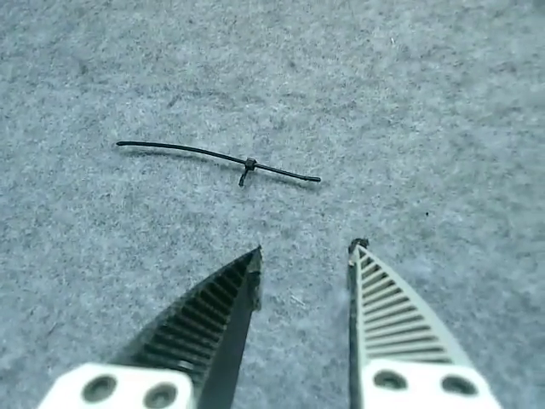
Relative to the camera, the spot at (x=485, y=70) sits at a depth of 0.174 meters.
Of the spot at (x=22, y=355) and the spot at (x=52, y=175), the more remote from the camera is the spot at (x=52, y=175).
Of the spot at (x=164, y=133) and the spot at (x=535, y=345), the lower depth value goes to the spot at (x=535, y=345).
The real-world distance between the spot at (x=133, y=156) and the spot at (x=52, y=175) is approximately 0.048 meters.
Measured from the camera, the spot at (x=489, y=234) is 0.153 meters away.
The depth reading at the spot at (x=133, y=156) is 0.202 meters.
